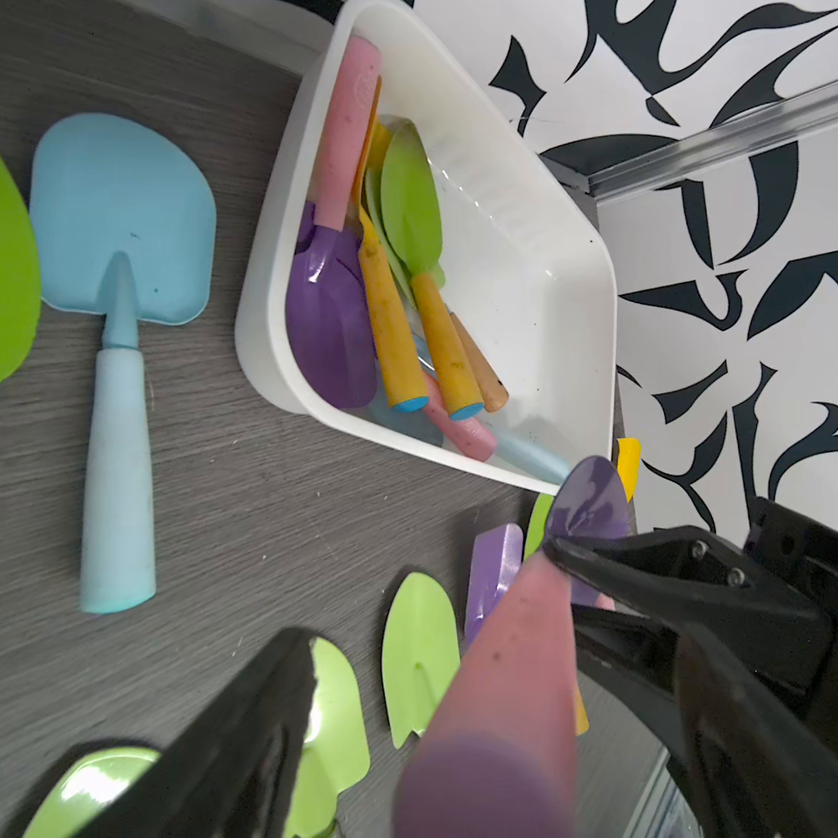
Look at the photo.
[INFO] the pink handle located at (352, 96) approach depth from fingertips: 25.6 centimeters.
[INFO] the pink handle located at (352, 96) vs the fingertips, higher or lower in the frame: Higher.
